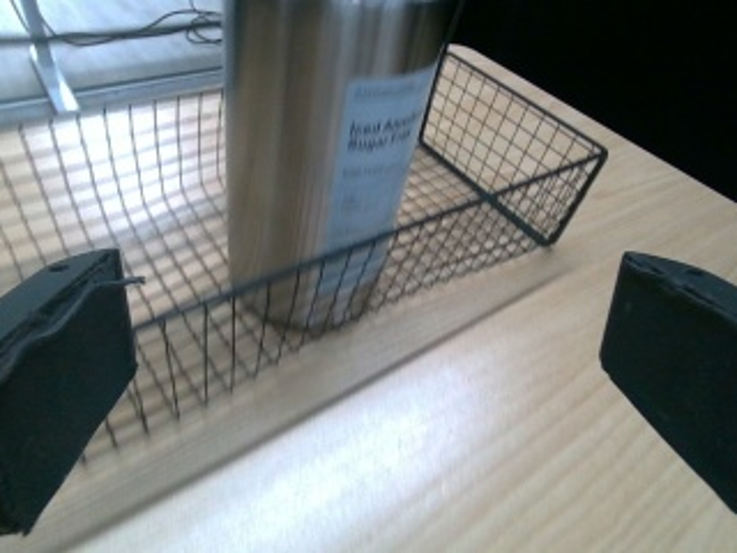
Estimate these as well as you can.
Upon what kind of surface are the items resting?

A light wood-grain tabletop

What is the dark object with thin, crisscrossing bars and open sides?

It is a black wire mesh basket.

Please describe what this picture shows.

A metallic cylindrical container with a pale label stands in a black wire basket on a light wooden table, with dark gripper fingers visible at the left and right edges.

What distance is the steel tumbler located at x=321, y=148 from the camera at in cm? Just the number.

18.9

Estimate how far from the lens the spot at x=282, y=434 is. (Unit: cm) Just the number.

22.3

